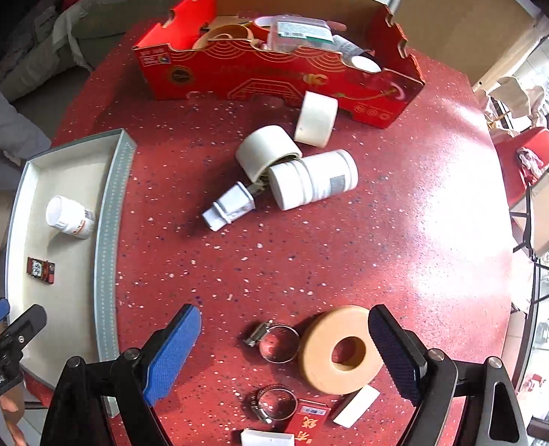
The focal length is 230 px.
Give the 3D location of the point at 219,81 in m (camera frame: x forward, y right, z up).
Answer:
(0.208, -0.059, 0.152)

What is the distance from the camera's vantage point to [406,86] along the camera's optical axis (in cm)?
16.8

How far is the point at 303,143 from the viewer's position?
234mm

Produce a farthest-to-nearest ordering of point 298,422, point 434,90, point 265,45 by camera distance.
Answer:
point 434,90 > point 265,45 > point 298,422

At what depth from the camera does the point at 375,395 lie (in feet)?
0.56

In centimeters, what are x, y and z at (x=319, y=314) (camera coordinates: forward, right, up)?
(19.7, 4.1, -8.4)

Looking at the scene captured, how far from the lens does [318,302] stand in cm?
20.0

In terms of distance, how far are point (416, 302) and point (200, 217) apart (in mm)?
241

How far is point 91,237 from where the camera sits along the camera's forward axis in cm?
19.0

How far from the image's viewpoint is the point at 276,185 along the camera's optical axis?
0.613ft

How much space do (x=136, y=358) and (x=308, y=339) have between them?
14.8 centimetres

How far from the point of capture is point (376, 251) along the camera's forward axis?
21.5 cm

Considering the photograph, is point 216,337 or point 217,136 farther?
point 217,136

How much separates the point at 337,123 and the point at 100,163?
284 mm

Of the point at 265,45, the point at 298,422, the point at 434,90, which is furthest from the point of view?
the point at 434,90

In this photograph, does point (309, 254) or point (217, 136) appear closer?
point (309, 254)

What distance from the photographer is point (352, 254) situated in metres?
0.21

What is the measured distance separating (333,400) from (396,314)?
111 mm

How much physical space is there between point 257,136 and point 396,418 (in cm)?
34.1

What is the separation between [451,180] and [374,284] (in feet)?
0.63

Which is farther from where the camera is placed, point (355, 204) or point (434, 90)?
point (434, 90)

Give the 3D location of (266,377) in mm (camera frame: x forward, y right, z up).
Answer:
(180, -9, -143)

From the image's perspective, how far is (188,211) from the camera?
0.21 m
